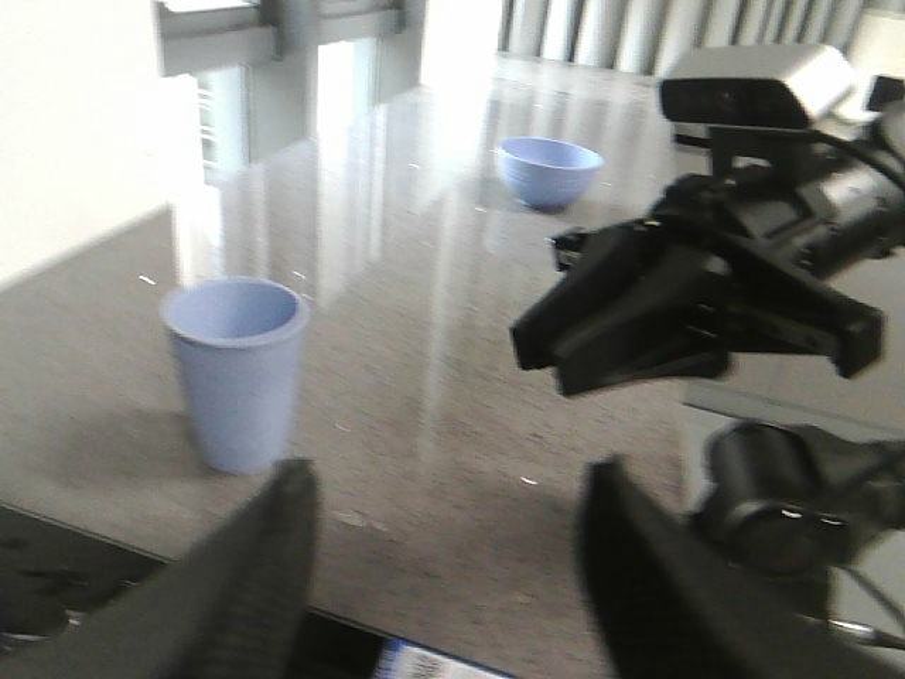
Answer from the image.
### Which side of the fingers is the pale blue cup at (236,326) on, and how far over in inches?
5.5 in to the left

### How far off is the pale blue cup at (236,326) from whoever took this picture in inches?
18.4 in

